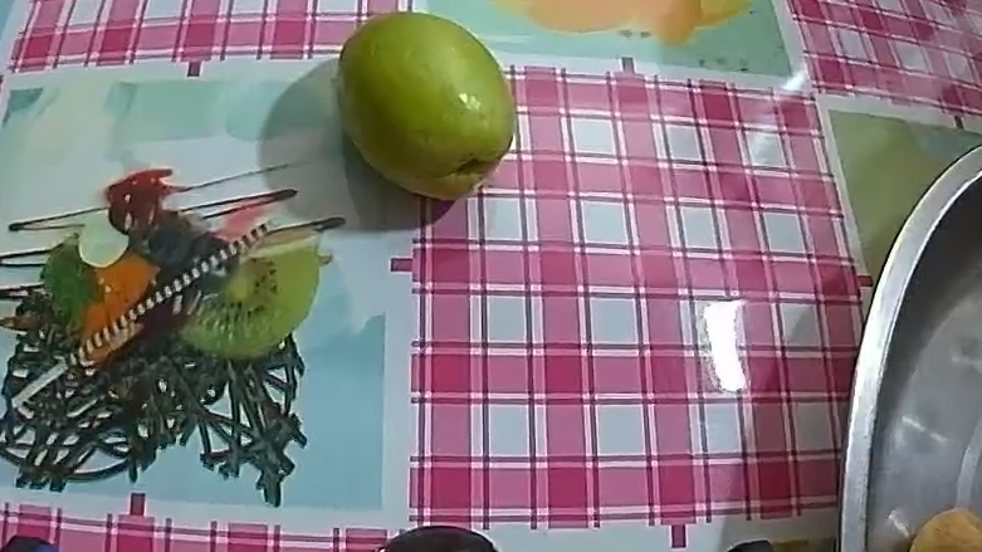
The green apple at (429, 113) is the target. Which way does the green fruit at (260, 301) have to move in the image to reach it, right or left? Answer in JSON. -> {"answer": "right"}
To get to the green fruit at (260, 301), what vertical direction in the photo does the green apple at (429, 113) need to move in? Answer in JSON. -> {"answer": "down"}
Would the green apple at (429, 113) be too wide for fingers opened to 0.092 meters? Answer in JSON. -> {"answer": false}
